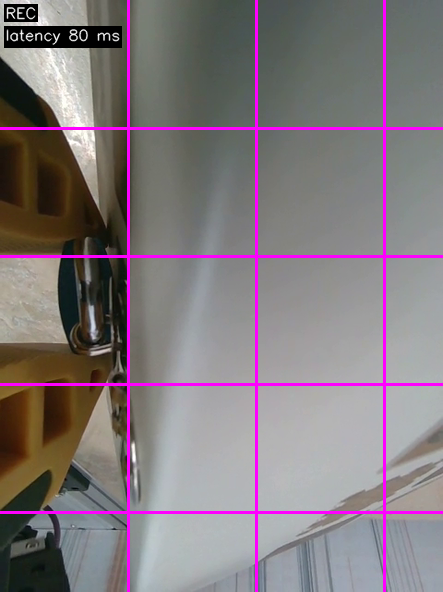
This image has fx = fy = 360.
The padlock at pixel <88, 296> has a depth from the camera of 0.069 meters.
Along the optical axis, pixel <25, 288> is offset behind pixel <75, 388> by 0.158 meters.
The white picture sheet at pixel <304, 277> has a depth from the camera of 0.044 meters.
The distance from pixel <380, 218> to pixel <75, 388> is 0.063 meters.
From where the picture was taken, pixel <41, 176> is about 0.072 meters away.
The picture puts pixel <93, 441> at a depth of 0.381 meters.
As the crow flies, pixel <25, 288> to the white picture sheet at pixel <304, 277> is 0.231 meters.
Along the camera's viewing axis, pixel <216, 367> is 0.052 meters out.
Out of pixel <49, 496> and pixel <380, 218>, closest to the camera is pixel <380, 218>.
